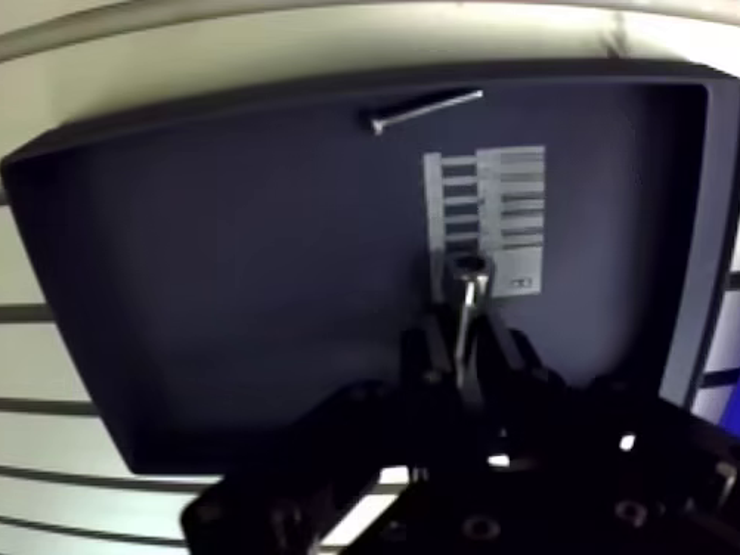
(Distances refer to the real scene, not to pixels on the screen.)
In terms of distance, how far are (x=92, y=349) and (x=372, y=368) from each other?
0.314 feet

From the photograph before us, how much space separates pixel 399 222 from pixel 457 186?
0.020m

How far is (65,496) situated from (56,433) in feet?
0.173

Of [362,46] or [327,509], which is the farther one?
[362,46]

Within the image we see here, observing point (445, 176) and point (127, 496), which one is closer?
point (445, 176)

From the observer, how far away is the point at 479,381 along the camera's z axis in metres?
0.178

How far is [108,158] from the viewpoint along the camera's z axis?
0.514 ft

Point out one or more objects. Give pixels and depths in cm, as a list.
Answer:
- grey barred label (491, 200): 16.4 cm
- dark tray (211, 266): 17.5 cm
- thin screw (426, 108): 14.6 cm

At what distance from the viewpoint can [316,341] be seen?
0.190 m

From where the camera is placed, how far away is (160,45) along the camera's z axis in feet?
0.475

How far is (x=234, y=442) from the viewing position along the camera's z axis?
200 mm

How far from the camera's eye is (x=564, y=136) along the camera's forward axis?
0.507ft

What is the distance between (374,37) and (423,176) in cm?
4.2

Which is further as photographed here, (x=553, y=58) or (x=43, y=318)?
(x=43, y=318)

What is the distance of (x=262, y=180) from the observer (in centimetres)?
16.1

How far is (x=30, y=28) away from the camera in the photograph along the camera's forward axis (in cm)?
14.4

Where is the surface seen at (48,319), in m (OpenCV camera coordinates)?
(-0.126, 0.016, 0.197)

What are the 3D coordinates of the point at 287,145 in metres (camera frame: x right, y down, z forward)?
(-0.023, -0.037, 0.156)
